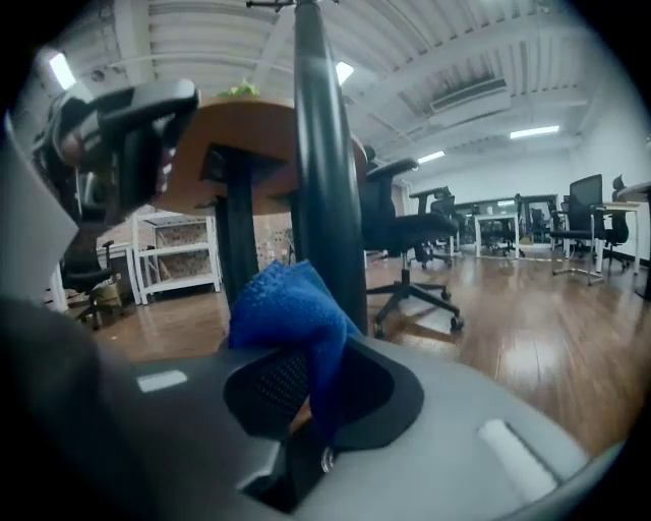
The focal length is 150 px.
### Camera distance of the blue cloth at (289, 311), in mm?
~75 millimeters.

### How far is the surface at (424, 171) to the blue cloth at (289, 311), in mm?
~5796 millimeters.

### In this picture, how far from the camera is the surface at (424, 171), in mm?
~4092 millimeters.

